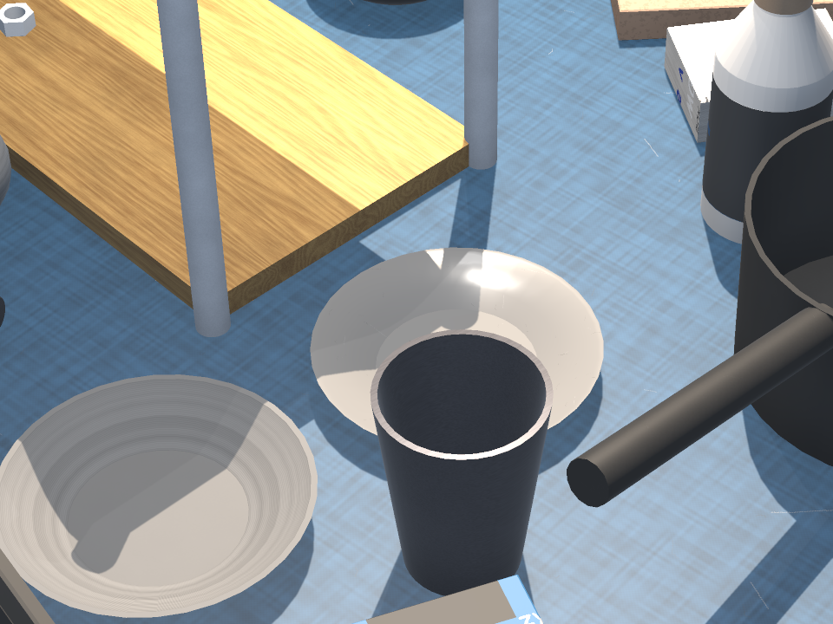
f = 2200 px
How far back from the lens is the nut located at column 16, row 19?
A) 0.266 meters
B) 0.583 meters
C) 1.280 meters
C
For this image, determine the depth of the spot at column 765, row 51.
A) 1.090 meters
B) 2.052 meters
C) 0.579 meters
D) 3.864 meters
A
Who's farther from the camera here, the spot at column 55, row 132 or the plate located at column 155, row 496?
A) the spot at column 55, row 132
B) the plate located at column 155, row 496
A
